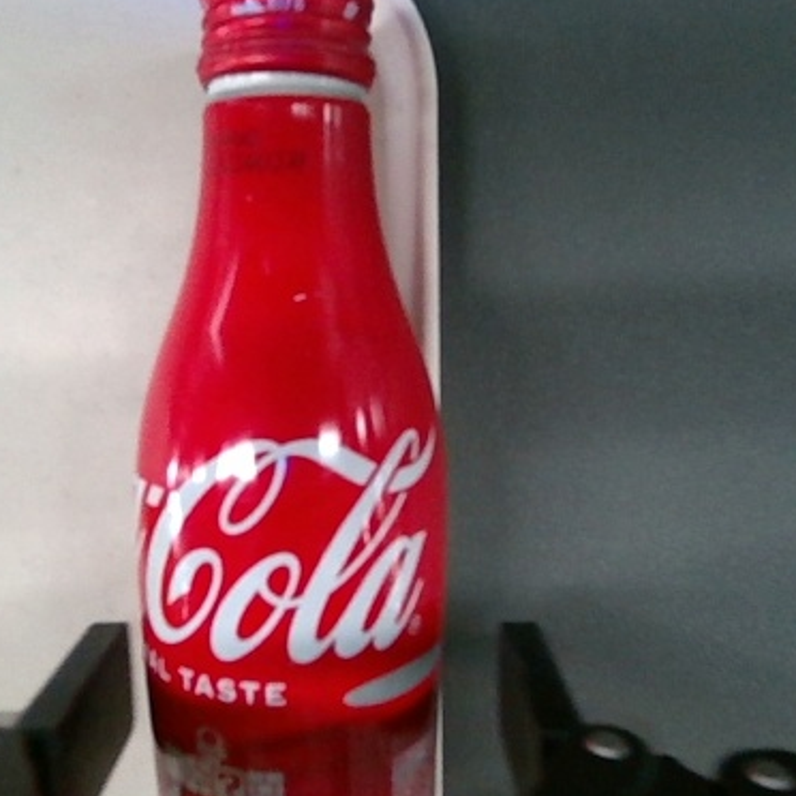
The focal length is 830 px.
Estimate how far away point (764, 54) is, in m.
0.166
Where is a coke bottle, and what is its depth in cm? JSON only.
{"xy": [292, 465], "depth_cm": 11.8}
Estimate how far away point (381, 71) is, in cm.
16.3
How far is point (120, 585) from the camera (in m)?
0.174
